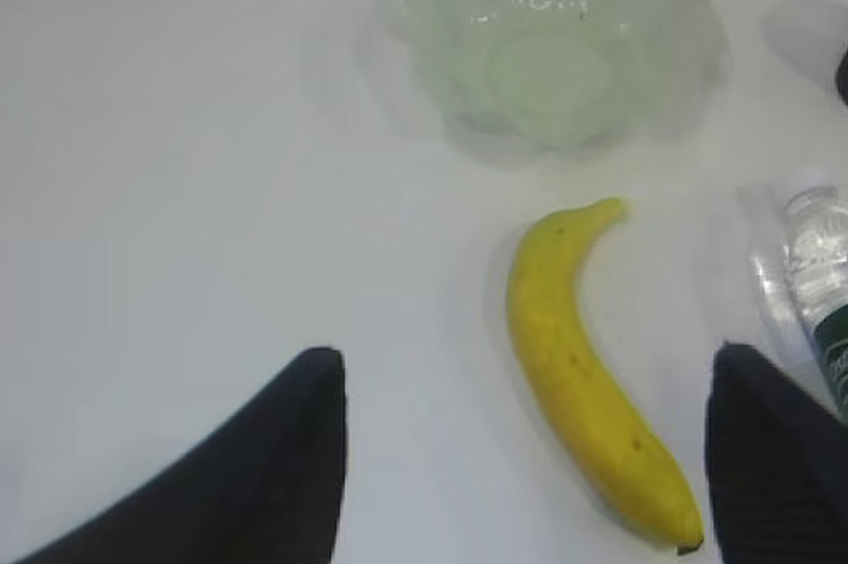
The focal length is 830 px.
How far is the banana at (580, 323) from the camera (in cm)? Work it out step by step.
Actual size ≈ 16.6 cm
Opposite edges: (553, 212), (631, 529)
Apparent size = sqrt((631 - 553)^2 + (529 - 212)^2) = 326 px
Distance = focal length * actual size / apparent size = 830 * 16.6 / 326 = 42.3 cm
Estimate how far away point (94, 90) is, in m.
0.546
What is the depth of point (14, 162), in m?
0.507
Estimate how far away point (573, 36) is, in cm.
59.6
